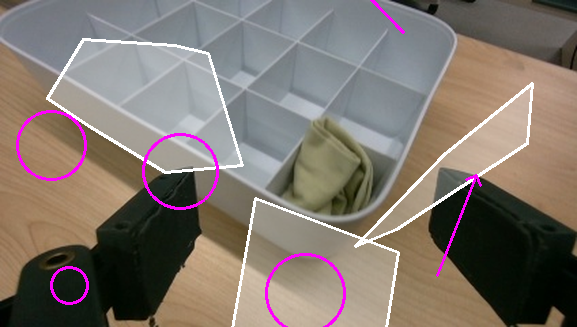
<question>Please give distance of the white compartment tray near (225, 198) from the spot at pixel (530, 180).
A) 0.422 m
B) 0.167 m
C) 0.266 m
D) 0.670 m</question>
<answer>C</answer>
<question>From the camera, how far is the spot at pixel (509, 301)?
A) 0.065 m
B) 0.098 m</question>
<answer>A</answer>
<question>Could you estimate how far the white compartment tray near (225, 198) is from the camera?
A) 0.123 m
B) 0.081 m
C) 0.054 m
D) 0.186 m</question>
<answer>D</answer>
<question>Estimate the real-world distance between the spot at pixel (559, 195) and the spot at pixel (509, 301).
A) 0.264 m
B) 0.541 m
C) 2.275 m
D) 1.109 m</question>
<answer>A</answer>
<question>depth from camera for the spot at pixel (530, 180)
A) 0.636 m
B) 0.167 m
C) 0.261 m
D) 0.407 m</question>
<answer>C</answer>
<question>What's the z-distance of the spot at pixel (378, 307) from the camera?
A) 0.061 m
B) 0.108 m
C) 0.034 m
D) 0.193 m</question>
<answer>D</answer>
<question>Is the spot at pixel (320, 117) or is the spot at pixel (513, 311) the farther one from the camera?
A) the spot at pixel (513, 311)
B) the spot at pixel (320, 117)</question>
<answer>B</answer>
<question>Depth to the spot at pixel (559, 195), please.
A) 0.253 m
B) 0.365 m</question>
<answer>A</answer>
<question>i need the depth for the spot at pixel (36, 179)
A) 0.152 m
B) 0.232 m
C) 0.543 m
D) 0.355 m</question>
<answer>B</answer>
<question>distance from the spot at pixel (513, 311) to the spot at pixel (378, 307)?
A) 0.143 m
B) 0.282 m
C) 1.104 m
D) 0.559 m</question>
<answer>A</answer>
